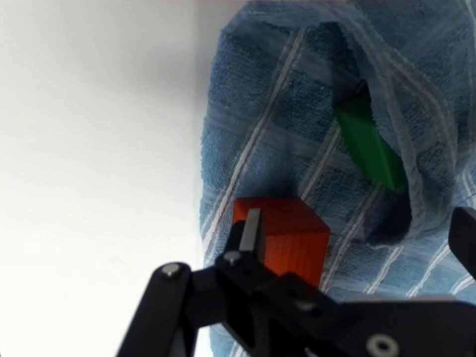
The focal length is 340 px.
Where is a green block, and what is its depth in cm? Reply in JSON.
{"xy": [376, 159], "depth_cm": 21.0}
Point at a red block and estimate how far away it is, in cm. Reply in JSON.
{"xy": [295, 229], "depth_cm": 20.3}
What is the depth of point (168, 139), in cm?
20.6
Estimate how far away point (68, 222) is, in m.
0.205
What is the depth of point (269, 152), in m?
0.225
